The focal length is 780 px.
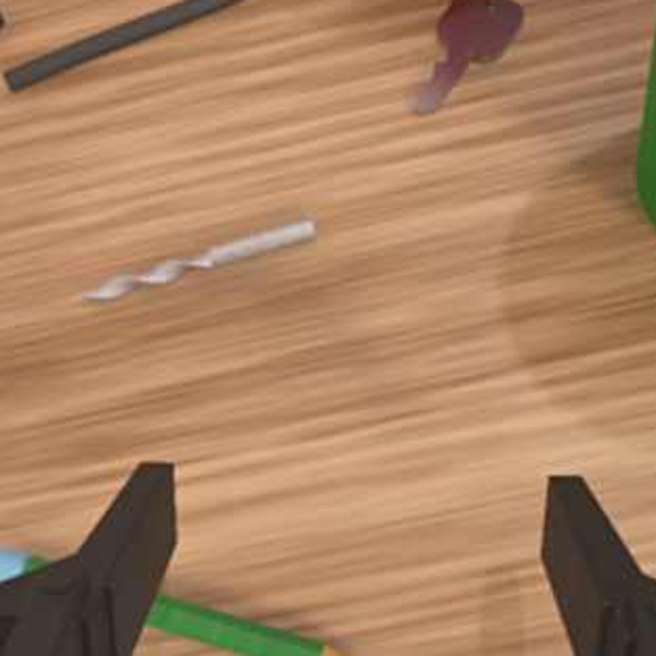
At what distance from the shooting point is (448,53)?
216 millimetres

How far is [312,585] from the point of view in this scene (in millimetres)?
183

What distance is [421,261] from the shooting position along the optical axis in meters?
0.202

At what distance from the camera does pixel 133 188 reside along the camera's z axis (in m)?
0.223

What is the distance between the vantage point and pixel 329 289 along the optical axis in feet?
0.669

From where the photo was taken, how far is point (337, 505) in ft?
0.615

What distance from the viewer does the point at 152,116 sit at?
0.230 meters

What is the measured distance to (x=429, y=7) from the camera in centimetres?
22.5
